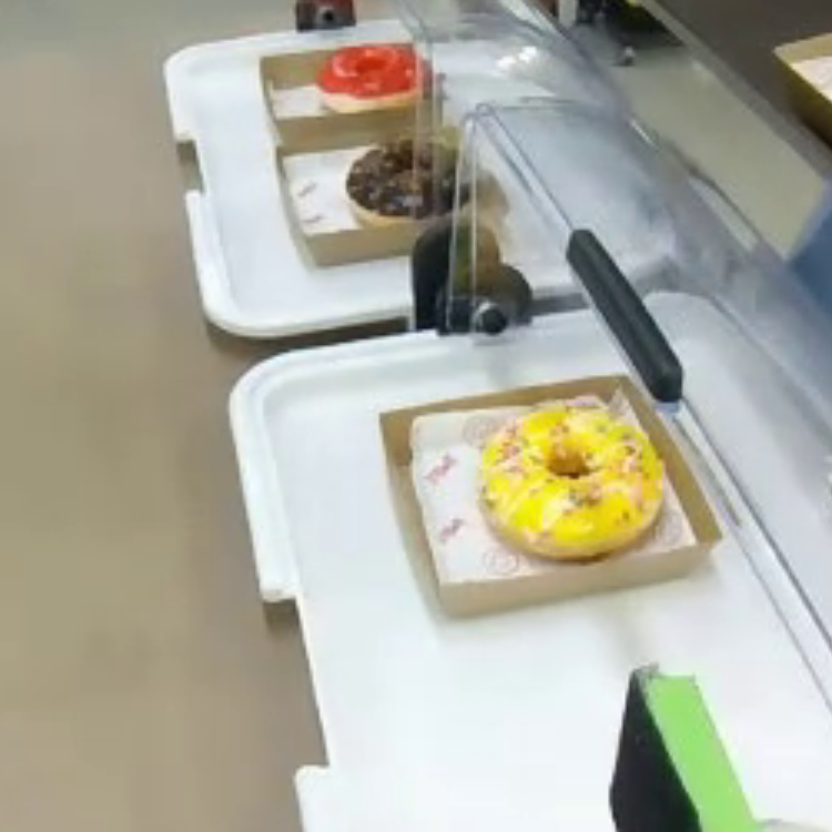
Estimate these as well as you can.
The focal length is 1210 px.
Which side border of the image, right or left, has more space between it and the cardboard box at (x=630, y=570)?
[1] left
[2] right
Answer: 1
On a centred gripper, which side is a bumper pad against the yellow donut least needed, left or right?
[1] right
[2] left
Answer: 2
